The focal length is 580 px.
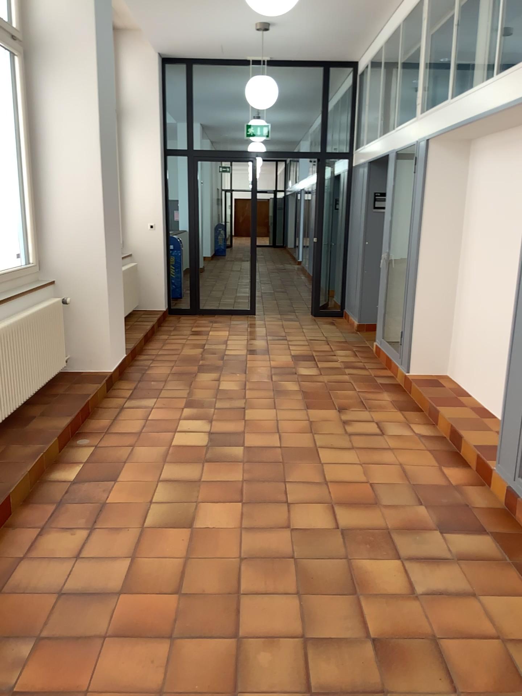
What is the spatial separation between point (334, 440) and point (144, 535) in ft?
5.38

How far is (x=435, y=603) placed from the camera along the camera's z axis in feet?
7.79

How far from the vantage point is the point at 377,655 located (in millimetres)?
2092

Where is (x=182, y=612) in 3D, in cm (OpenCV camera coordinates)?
(-31, 108, 229)

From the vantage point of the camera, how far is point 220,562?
2.61 meters

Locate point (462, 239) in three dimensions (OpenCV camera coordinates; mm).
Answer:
(1704, -851, 4852)

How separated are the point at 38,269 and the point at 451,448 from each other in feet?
11.7

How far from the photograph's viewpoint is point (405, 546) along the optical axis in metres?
2.77

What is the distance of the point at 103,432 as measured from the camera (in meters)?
4.05

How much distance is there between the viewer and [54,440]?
3.73 m

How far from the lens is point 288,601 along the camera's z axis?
2363mm

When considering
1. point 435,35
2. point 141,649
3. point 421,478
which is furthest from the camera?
point 435,35

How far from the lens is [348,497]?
10.6 ft

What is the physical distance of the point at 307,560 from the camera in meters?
2.64

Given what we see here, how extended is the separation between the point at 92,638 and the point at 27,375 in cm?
234

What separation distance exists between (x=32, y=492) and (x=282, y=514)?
1387mm

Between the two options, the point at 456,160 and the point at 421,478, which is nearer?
the point at 421,478

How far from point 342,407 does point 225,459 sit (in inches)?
52.2

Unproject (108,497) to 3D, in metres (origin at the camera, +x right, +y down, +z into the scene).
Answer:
(-0.83, 0.86, 3.16)

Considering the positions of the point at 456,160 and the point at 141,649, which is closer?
the point at 141,649

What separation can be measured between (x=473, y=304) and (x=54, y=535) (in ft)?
11.8

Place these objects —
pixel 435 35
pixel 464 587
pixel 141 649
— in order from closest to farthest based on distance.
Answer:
1. pixel 141 649
2. pixel 464 587
3. pixel 435 35
